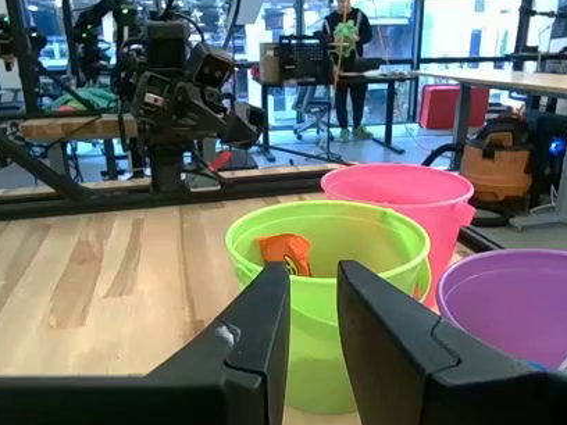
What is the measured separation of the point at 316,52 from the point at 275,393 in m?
4.621

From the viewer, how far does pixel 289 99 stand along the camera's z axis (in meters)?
4.961

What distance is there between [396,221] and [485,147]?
9.765 feet

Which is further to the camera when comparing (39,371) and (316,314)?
(39,371)

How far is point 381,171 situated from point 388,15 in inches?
189.52

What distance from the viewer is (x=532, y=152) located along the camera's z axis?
119.88 inches

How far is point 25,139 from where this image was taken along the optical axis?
163.1cm

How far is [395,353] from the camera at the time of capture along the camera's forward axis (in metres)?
0.071

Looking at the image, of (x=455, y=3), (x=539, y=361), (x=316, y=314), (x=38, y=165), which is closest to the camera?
(x=316, y=314)

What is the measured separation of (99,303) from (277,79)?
4.203 meters

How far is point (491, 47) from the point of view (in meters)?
4.957

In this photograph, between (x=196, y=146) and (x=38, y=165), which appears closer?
(x=38, y=165)

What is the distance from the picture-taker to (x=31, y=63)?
5.821 feet

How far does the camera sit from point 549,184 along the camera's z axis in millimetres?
3141

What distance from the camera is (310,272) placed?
382mm

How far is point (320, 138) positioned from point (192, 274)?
15.064ft

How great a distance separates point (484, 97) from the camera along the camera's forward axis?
438.8 centimetres

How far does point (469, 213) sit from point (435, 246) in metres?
0.043

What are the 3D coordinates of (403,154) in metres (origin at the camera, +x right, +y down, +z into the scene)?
(1.180, -0.567, 4.463)

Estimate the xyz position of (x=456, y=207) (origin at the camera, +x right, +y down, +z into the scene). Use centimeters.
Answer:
(15.0, -0.4, 39.4)

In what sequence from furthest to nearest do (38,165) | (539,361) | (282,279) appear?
(38,165), (539,361), (282,279)

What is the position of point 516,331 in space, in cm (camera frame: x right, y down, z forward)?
(15.7, 8.0, 30.6)

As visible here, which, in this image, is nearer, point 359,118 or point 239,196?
point 239,196
